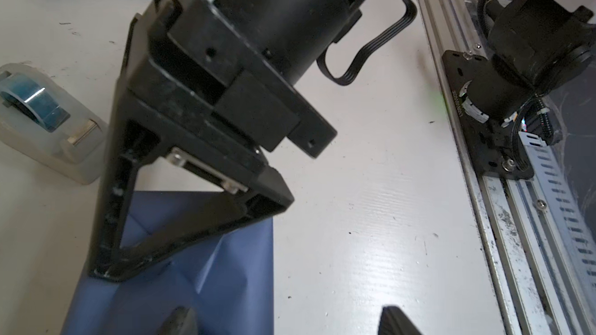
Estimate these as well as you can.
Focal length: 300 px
How far ahead along the tool axis is the tape holder @ [41, 121] from the TCP?
(A) 14.5 inches
(B) 7.3 inches
B

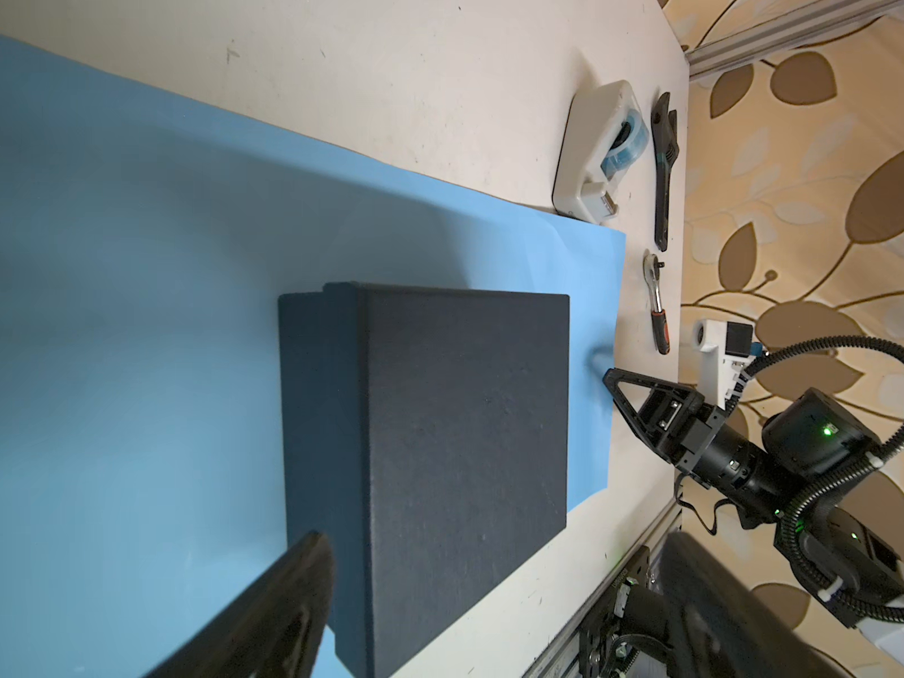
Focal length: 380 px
How far ahead along the tool axis is the box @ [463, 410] from the TCP?
(A) 2.6 inches
(B) 1.4 inches
A

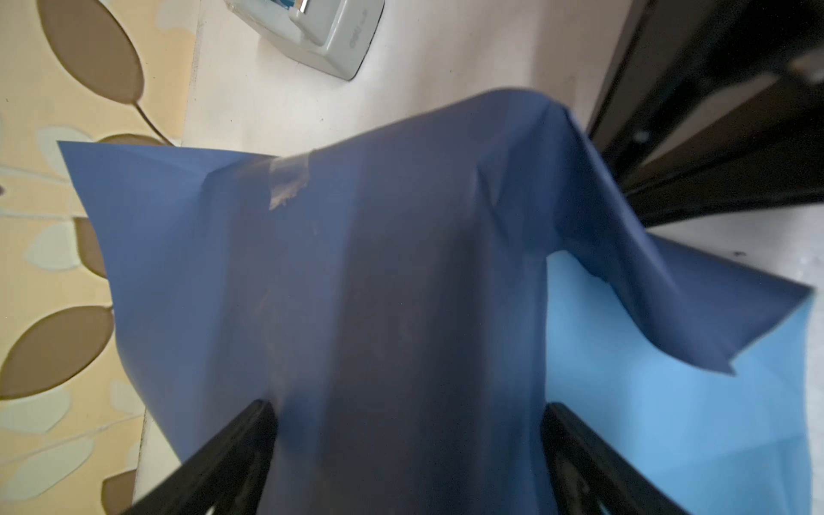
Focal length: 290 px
How far ahead along the tool axis is the tape dispenser @ [330, 40] from the TCP?
(A) 26.7 inches
(B) 2.7 inches
(C) 5.8 inches
(D) 12.4 inches
C

